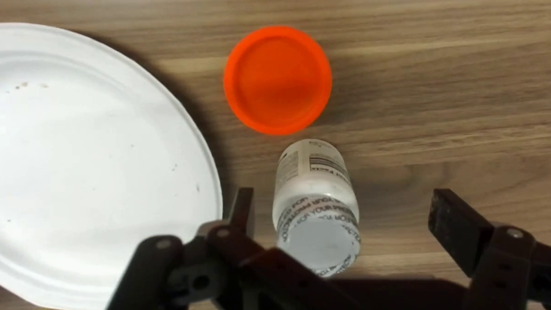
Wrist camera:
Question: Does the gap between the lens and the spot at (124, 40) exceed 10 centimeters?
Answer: Yes.

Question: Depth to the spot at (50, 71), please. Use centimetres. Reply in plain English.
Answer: 21.7 centimeters.

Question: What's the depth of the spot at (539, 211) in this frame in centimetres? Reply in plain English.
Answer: Roughly 24.0 centimeters from the viewpoint.

